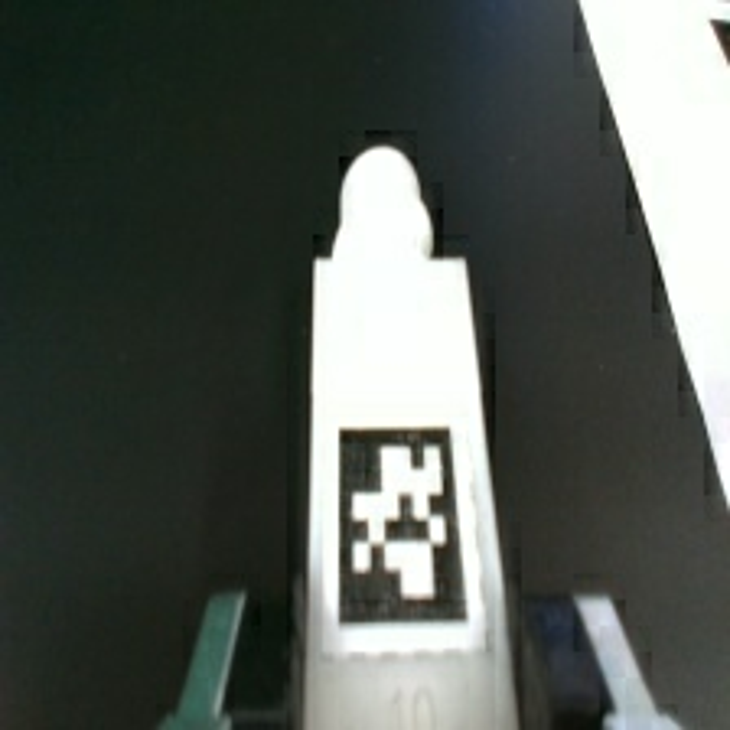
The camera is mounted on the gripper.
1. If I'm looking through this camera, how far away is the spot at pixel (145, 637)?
approx. 10.5 centimeters
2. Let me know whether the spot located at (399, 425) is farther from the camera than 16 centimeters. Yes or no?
no
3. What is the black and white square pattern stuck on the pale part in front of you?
A fiducial marker
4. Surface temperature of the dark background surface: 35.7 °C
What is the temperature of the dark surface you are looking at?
35.7 °C
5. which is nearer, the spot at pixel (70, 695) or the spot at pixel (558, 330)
the spot at pixel (70, 695)
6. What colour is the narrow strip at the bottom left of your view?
The strip at the bottom left is green.
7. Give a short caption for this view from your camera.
White rounded-tip tool above a dark surface
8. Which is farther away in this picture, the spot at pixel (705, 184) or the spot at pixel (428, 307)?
the spot at pixel (705, 184)
